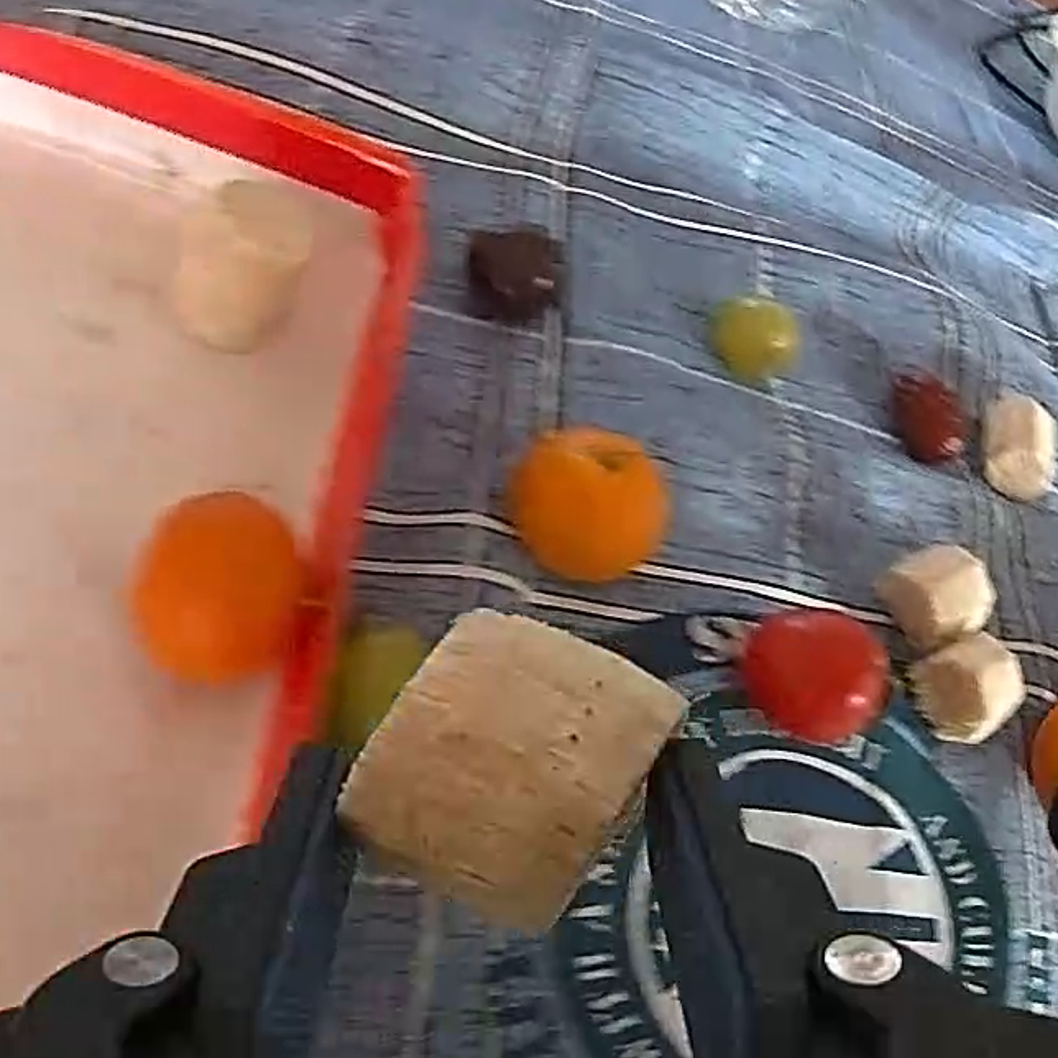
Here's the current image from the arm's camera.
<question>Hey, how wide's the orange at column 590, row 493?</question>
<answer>Approx. 36 mm.</answer>
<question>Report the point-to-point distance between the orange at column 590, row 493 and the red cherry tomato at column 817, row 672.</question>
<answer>Approx. 65 mm.</answer>
